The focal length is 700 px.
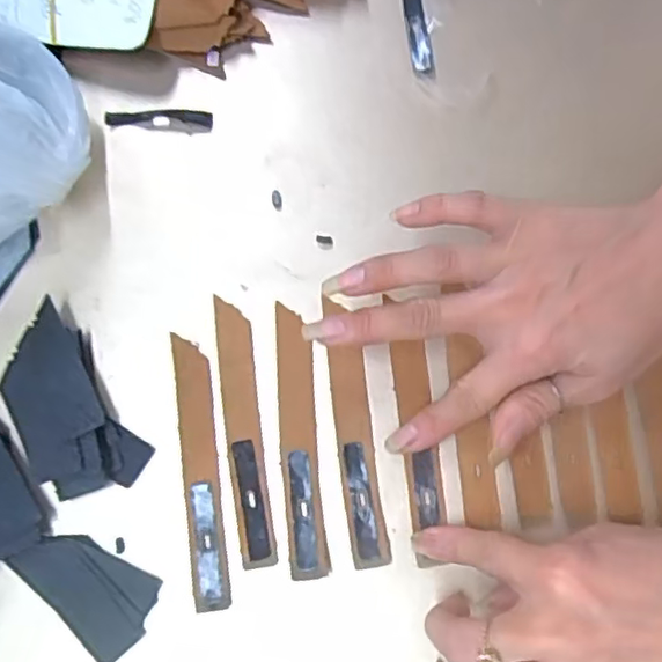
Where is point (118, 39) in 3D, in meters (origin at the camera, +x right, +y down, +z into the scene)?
(-0.102, -0.140, 0.360)

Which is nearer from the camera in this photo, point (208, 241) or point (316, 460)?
point (316, 460)

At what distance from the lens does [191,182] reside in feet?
1.19

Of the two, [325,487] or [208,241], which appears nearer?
[325,487]

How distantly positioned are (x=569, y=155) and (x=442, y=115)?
0.225ft

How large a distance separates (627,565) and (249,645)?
0.17 metres

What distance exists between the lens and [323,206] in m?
0.35

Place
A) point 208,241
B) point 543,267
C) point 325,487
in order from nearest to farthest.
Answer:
1. point 543,267
2. point 325,487
3. point 208,241

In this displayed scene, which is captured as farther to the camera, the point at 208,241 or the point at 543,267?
the point at 208,241

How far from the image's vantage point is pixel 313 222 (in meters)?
0.35

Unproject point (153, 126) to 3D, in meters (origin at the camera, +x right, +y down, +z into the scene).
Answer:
(-0.089, -0.102, 0.370)

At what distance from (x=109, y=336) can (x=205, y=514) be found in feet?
0.32

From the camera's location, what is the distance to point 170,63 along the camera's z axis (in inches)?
14.74

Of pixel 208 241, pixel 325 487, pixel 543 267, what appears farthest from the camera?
pixel 208 241

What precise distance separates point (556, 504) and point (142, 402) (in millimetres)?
199

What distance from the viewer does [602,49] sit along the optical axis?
14.20 inches

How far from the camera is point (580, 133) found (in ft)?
1.17

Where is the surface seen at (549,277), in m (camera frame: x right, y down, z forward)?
(0.091, -0.022, 0.286)

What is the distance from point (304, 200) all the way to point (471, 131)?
0.303 ft

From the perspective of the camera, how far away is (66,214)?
1.193 feet

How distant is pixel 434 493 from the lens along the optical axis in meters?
0.32

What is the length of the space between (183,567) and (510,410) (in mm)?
164

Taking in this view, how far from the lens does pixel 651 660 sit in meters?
0.23
